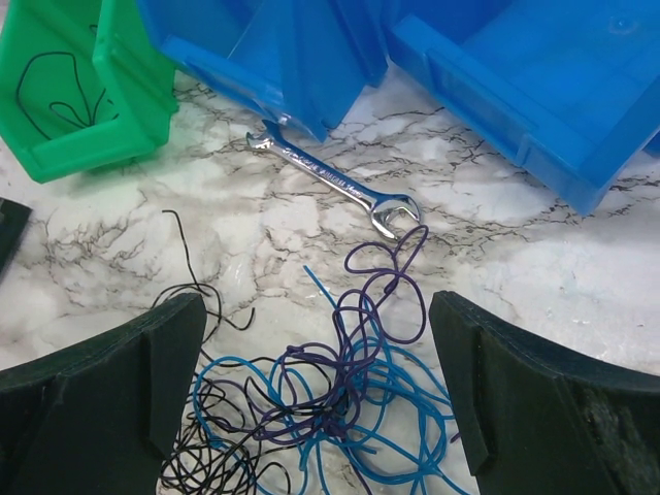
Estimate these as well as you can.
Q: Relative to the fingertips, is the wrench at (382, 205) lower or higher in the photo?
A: The wrench at (382, 205) is higher in the photo.
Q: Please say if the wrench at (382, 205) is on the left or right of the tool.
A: right
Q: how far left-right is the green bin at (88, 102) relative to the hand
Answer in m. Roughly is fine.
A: Looks like 0.23 m to the left.
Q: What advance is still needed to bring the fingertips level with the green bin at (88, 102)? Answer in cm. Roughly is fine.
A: 28 cm more.
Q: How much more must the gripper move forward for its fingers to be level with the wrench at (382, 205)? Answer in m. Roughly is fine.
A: 0.10 m along the approach axis.
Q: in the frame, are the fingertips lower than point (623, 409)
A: No.
